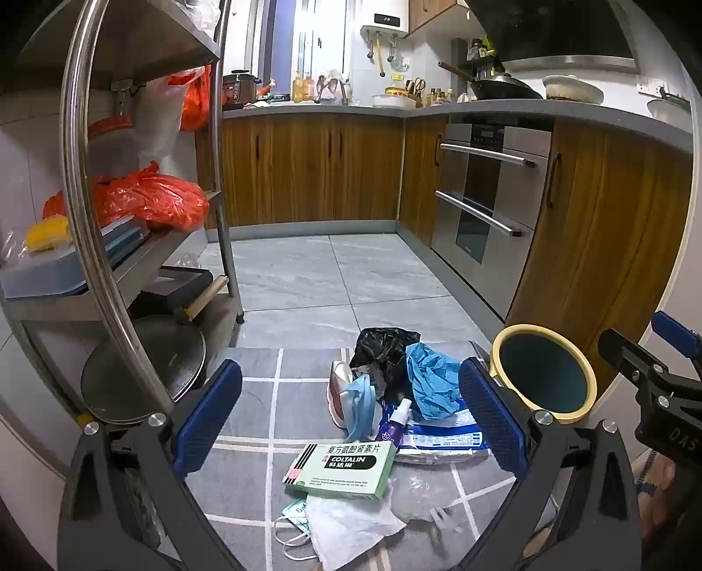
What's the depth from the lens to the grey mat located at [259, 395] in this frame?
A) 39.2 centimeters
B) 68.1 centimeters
A

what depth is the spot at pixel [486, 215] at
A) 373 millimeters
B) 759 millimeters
B

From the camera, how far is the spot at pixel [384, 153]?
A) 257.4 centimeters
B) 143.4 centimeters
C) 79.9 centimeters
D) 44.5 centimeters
B

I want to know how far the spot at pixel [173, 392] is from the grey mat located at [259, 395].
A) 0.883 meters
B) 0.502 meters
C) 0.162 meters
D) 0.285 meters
C

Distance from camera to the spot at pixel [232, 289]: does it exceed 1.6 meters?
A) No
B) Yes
A

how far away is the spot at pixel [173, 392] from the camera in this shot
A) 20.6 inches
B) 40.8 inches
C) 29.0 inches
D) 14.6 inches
D

